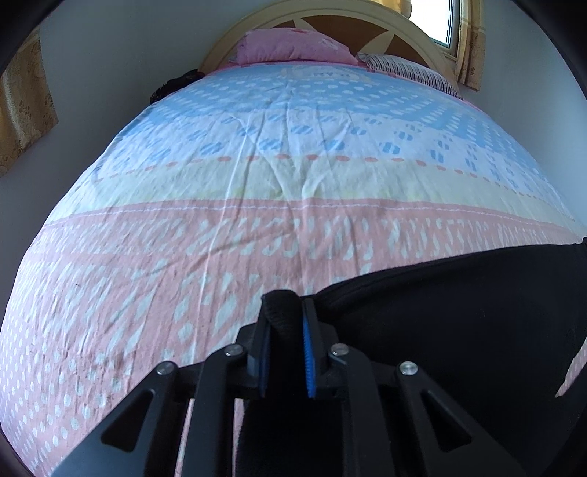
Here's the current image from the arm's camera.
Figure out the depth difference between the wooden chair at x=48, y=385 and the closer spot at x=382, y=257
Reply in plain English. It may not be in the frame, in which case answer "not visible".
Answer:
not visible
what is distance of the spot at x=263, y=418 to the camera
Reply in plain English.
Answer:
It's roughly 8.2 centimeters from the lens.
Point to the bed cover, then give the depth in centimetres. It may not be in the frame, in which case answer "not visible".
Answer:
x=294, y=176, 19.3 centimeters
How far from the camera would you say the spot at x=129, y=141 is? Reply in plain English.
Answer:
The depth is 28.2 centimeters.
